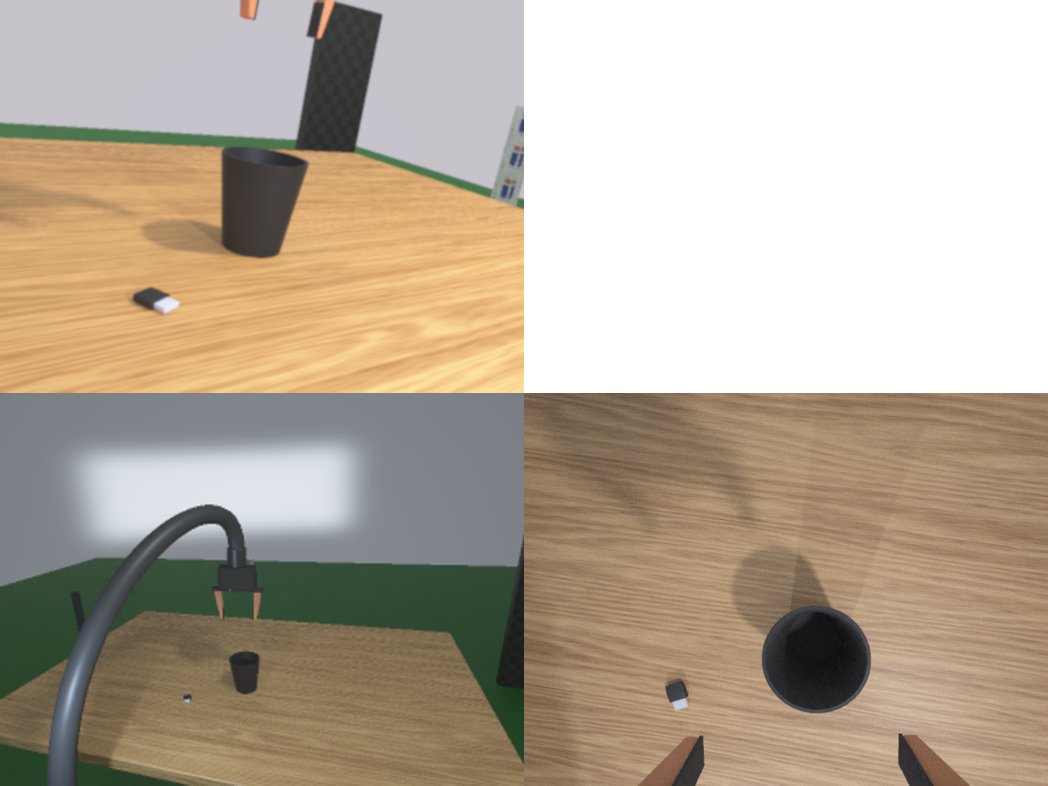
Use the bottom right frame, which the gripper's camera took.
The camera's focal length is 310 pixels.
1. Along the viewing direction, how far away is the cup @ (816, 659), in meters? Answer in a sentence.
The distance from the camera to the cup @ (816, 659) is 0.331 m.
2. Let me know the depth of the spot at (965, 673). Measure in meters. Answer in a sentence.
The distance between the lens and the spot at (965, 673) is 0.324 m.
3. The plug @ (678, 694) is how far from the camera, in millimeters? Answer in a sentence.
The plug @ (678, 694) lies at roughly 342 mm from the camera.
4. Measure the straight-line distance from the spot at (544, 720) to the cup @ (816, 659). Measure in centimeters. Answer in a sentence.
The estimated distance from the cup @ (816, 659) to the spot at (544, 720) is 32.1 cm.
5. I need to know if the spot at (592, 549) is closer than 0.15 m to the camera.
Nope
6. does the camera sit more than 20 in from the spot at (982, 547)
Nope
